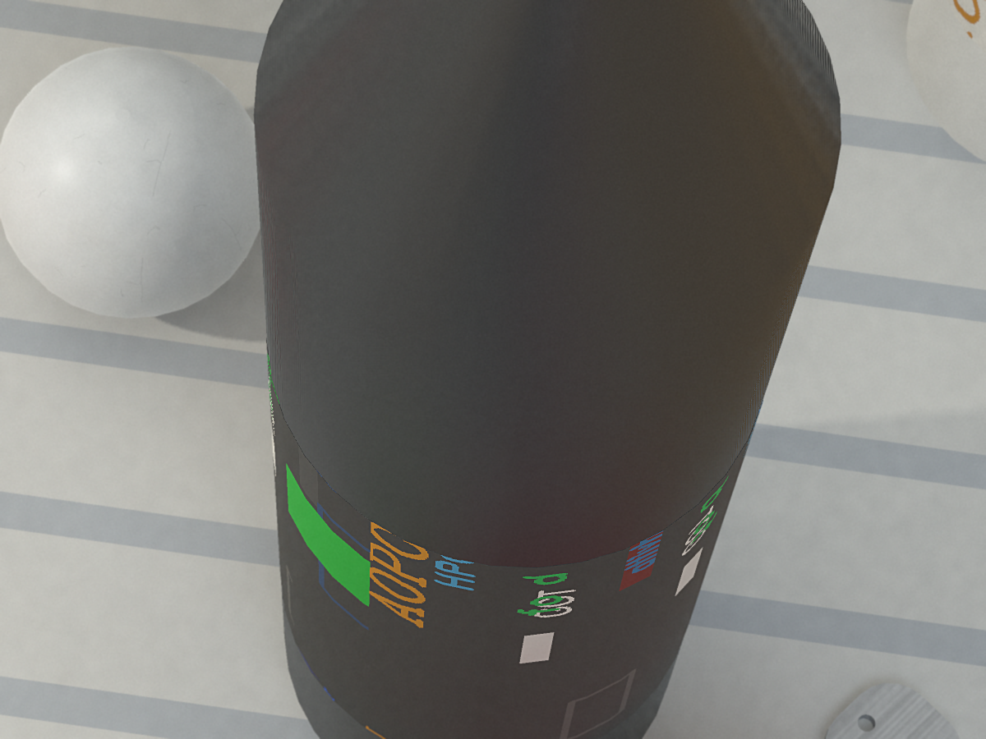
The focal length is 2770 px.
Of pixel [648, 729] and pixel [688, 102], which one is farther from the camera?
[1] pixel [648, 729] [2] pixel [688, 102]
1

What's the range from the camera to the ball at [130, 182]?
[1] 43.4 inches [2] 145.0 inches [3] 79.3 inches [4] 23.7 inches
4

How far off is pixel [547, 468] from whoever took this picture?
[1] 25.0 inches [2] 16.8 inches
2

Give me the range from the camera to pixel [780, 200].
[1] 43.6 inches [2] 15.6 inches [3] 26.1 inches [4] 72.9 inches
2

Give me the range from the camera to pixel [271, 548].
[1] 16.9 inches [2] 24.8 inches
2

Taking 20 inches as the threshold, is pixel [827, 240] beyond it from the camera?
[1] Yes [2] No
1

